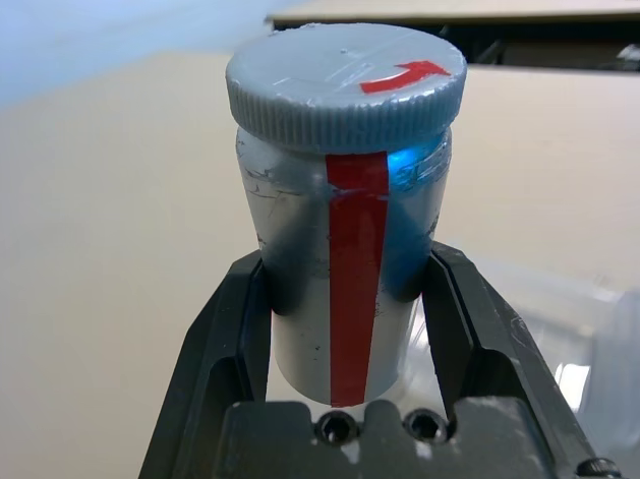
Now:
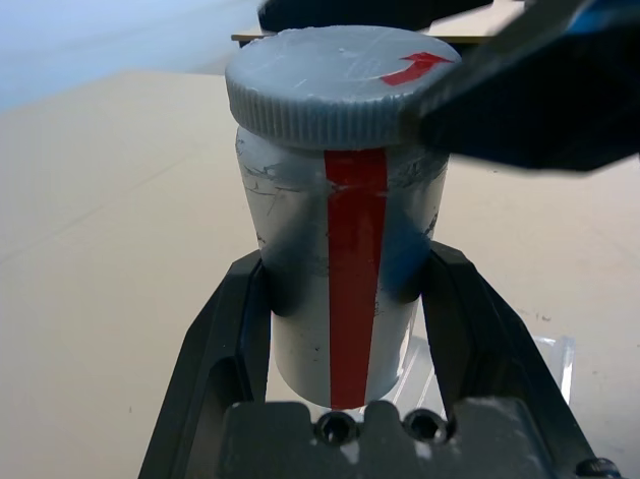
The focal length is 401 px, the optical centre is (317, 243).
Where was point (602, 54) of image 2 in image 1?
out of view
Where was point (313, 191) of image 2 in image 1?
moved
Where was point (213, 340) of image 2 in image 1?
on the gripper
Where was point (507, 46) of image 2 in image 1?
on the gripper
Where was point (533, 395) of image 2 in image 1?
on the gripper
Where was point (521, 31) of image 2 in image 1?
on the gripper
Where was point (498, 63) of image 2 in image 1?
on the gripper
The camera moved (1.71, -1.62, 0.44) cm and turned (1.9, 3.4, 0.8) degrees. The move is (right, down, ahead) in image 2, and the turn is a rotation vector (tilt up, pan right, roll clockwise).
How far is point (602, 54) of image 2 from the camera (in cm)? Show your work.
In image 1: out of view, so can't triangulate
Estimated depth ≈ 5.5 cm
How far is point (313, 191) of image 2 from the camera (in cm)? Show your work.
In image 1: it moved, so can't triangulate
Estimated depth ≈ 8.8 cm
